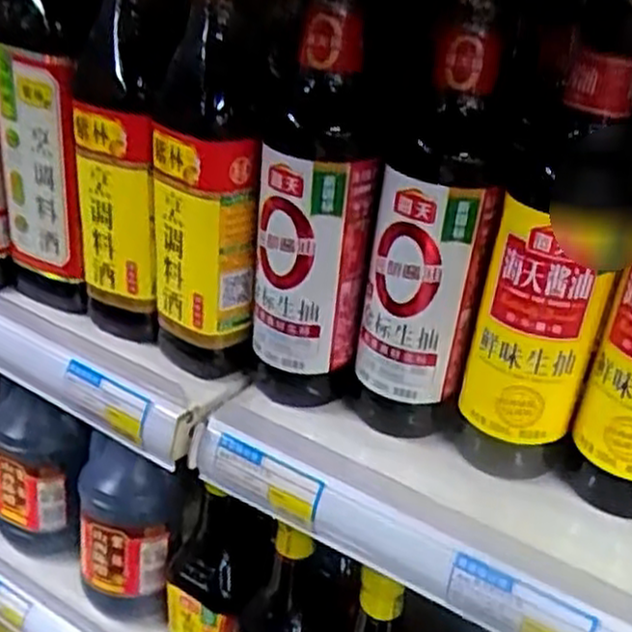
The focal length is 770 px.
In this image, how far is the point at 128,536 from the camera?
631mm

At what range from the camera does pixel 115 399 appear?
484mm

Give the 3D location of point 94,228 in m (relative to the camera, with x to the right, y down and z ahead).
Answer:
(-0.141, -0.056, 0.500)

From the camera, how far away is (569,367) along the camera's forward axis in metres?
0.39

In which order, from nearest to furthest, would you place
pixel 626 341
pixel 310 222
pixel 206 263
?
1. pixel 626 341
2. pixel 310 222
3. pixel 206 263

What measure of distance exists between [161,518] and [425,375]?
1.029ft

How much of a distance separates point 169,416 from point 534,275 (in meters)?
0.23

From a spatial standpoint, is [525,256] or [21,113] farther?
[21,113]

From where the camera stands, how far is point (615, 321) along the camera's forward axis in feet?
1.22

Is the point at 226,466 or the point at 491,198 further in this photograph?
the point at 226,466

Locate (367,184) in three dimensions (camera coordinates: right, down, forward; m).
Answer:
(0.028, -0.071, 0.418)

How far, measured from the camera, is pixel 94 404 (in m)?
0.50

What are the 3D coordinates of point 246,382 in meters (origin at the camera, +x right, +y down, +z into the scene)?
(-0.044, 0.042, 0.491)

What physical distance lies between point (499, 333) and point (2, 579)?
0.54m

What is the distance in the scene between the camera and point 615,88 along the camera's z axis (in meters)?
0.42

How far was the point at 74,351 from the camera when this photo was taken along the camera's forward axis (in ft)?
1.65

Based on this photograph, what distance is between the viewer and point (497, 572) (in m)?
0.37

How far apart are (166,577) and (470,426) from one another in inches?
13.39

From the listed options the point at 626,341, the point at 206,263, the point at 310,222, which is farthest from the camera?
the point at 206,263

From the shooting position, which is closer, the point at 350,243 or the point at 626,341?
the point at 626,341

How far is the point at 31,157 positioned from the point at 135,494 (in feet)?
0.90

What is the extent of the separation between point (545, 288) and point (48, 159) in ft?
1.06

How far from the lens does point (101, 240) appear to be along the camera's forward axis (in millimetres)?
500
